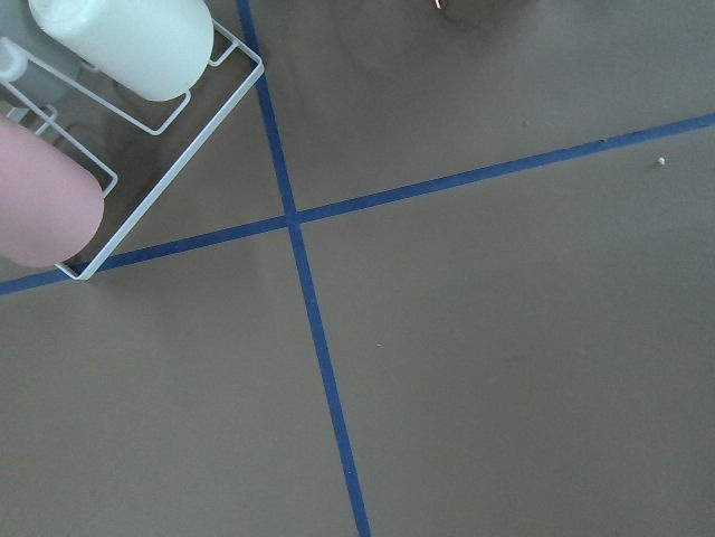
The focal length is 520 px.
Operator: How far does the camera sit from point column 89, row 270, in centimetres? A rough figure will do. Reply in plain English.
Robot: From where the picture was taken, point column 89, row 270 is about 41 cm away.
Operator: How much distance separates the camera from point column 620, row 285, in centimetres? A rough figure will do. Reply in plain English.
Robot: The camera sees point column 620, row 285 at a depth of 42 cm.
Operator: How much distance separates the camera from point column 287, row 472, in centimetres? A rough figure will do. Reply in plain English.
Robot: From the viewpoint of this photo, point column 287, row 472 is 40 cm away.
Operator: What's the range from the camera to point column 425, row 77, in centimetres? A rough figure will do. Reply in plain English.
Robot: Point column 425, row 77 lies at roughly 43 cm from the camera.
